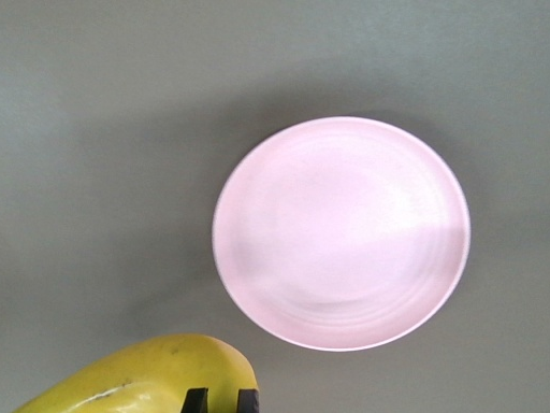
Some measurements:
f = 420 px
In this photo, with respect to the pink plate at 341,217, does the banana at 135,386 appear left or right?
left
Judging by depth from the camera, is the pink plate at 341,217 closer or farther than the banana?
farther
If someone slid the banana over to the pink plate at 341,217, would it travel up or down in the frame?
up
